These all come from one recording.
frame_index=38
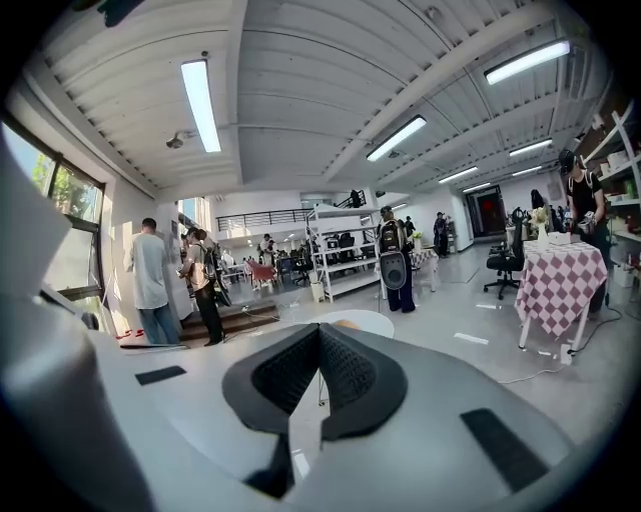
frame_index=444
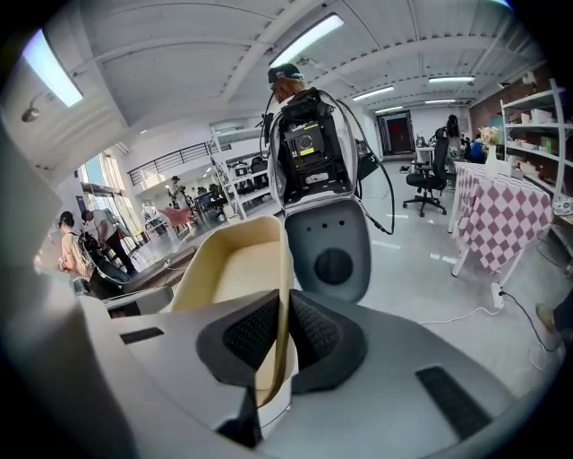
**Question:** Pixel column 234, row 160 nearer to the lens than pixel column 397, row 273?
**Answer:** No.

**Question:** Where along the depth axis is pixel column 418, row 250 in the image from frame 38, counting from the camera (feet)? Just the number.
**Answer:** 7.0

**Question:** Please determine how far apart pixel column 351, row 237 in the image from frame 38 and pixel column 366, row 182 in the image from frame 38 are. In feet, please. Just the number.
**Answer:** 5.6

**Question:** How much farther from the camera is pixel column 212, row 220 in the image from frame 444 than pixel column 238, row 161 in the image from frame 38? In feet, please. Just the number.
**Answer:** 4.1

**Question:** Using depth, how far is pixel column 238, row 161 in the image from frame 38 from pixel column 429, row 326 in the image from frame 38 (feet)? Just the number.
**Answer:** 11.3

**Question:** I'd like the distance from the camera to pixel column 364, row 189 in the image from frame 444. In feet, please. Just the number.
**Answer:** 9.7

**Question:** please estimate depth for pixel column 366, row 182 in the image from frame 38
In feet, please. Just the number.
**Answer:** 13.2

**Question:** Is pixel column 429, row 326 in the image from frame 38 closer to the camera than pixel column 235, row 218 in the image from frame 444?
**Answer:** Yes.

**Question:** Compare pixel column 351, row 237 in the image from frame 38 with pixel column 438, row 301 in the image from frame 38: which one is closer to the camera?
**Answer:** pixel column 438, row 301 in the image from frame 38

